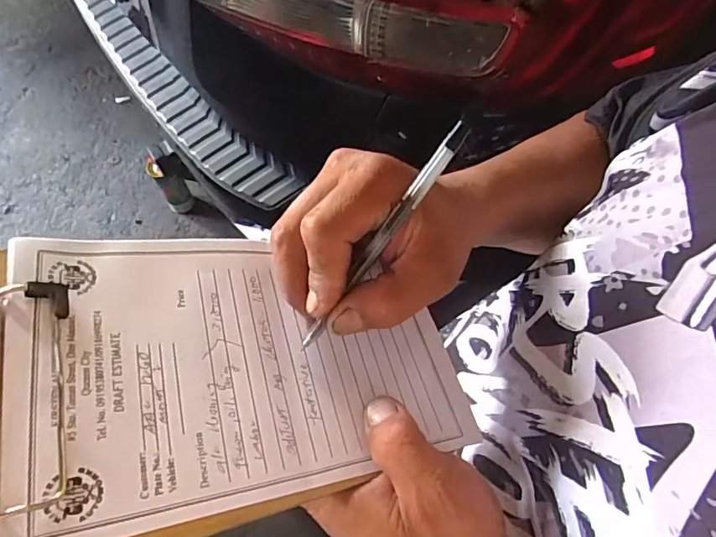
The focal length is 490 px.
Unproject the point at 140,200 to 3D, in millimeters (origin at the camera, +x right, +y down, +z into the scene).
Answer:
(-777, -241, 1761)

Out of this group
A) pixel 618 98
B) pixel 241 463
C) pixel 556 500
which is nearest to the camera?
pixel 241 463

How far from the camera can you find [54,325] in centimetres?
21.4

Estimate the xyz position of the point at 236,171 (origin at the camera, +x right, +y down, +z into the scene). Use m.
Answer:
(-0.207, -0.165, 0.843)

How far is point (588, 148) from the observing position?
36.0 centimetres

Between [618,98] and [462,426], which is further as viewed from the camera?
[618,98]

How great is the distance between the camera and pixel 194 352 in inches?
9.16

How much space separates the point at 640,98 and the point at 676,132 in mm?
113

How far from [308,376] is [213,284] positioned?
0.225 feet

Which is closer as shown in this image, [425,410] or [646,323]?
[646,323]

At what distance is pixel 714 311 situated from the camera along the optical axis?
0.661ft

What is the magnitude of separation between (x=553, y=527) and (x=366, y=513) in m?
0.093

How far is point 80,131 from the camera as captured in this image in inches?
75.44

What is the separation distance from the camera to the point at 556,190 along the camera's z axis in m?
0.342

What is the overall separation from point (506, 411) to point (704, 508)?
0.119 metres

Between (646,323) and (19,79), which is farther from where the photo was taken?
(19,79)

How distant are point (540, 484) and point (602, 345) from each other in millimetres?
78

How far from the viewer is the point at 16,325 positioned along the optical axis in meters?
0.208

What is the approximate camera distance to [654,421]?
8.22 inches

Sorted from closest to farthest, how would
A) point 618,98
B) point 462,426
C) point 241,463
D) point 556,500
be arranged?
1. point 241,463
2. point 556,500
3. point 462,426
4. point 618,98

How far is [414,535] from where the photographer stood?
0.707ft

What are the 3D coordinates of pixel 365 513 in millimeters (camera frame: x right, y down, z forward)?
(4, 110, 222)
